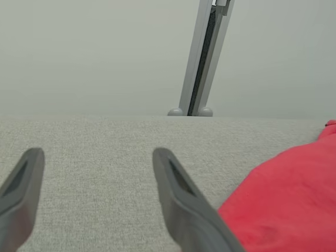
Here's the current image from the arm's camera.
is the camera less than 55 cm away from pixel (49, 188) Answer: yes
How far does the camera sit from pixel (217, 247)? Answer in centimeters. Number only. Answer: 7.1
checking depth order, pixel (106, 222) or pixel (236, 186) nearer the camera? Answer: pixel (106, 222)
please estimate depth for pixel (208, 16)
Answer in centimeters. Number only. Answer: 75.0
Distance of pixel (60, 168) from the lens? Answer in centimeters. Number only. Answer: 28.1
